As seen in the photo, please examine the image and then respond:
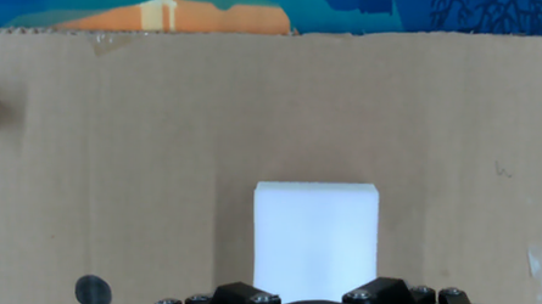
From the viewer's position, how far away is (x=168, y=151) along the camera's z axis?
34.0 centimetres

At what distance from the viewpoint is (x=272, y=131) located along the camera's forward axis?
33.5cm

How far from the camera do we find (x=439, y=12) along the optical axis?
0.324 meters

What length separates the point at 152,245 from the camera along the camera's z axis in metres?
0.346

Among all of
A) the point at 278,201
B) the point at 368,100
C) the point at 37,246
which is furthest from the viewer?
the point at 37,246

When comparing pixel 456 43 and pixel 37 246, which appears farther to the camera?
pixel 37 246

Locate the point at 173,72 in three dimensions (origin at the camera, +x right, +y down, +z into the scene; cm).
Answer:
(-5.8, -4.8, 33.6)

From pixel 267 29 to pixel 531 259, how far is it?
21.6 cm

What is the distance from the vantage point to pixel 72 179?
345 mm

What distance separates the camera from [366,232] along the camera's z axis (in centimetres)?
30.6

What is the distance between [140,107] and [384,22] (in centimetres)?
15.5

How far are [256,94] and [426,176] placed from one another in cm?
11.6

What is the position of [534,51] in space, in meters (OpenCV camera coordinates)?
(0.158, -0.060, 0.320)

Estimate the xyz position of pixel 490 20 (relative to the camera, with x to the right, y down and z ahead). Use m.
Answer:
(0.132, -0.080, 0.323)

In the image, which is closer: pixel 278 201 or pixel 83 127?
pixel 278 201

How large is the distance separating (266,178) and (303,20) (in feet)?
0.323

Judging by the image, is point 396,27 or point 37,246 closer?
point 396,27

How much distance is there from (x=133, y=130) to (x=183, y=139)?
0.030m

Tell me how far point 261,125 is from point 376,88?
7.4 cm

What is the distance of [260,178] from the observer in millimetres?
338

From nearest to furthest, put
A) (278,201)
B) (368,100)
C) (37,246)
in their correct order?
(278,201) → (368,100) → (37,246)

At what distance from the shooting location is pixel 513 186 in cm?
32.8

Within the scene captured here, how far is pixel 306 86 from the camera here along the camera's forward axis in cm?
33.1
